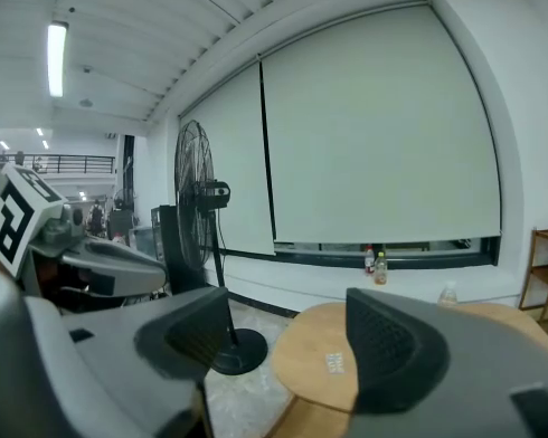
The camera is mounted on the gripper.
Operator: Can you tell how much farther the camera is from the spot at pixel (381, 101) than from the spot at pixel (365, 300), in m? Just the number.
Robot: 0.812
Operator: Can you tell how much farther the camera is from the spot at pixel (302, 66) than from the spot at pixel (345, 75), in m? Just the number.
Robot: 0.164
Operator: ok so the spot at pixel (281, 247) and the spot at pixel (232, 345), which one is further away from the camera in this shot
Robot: spot at pixel (281, 247)
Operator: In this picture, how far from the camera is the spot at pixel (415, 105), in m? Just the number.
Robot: 0.777
